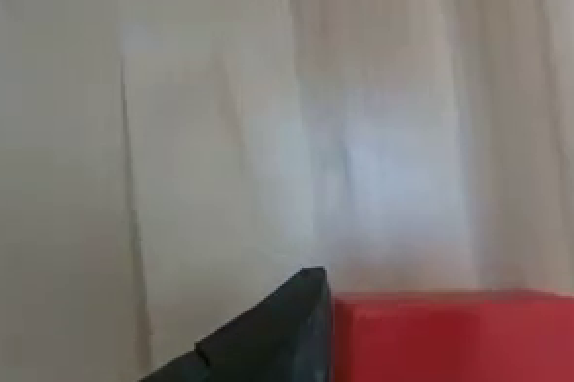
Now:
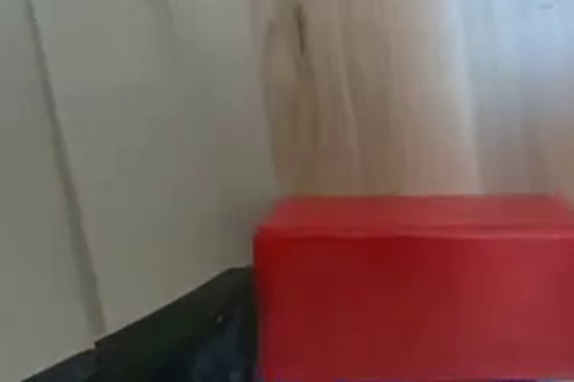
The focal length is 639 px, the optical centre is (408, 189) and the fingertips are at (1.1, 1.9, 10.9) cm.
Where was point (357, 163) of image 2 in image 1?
[388, 268]
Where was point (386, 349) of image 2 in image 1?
out of view
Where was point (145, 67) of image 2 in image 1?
[221, 192]
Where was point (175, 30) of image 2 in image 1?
[247, 162]
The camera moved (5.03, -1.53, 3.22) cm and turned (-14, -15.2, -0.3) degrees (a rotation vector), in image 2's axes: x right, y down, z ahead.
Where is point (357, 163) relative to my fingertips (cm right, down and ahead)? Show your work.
In image 1: (388, 268)
Lens distortion: small
Without the rotation = (388, 268) rotated by (14, 15.2, 0.3) degrees = (561, 111)
Disparity in x = 561 - 357 = 204 px
Pixels from centre = 561 - 408 = 153 px
Depth = (focal length · move right - pixels from centre · move ahead) / disparity = (639 · 5.03 - 153 · 3.22) / 204 = (3214.17 - 492.66) / 204 = 2721.51 / 204 = 13.3 cm
Right of the camera = (x - centre x) · depth / focal length = (357 - 408) · 13.3 / 639 = -1.1 cm
Down from the camera = (y - centre y) · depth / focal length = (163 - 189) · 13.3 / 639 = -0.5 cm
From the fingertips = (right, down, depth) - fingertips = (-1.1, -0.5, 13.3) - (1.1, 1.9, 10.9) = (-2.2, -2.4, 2.4) cm
Between the fingers? no
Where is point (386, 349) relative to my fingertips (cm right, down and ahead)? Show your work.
In image 1: out of view, so can't triangulate
Depth by eye ≈ 11.1 cm
Right of the camera = (x - centre x) · depth / focal length = (386 - 408) · 11.1 / 639 = -0.4 cm
Down from the camera = (y - centre y) · depth / focal length = (349 - 189) · 11.1 / 639 = 2.8 cm
From the fingertips = (right, down, depth) - fingertips = (-0.4, 2.8, 11.1) - (1.1, 1.9, 10.9) = (-1.5, 0.9, 0.2) cm
Between the fingers? yes
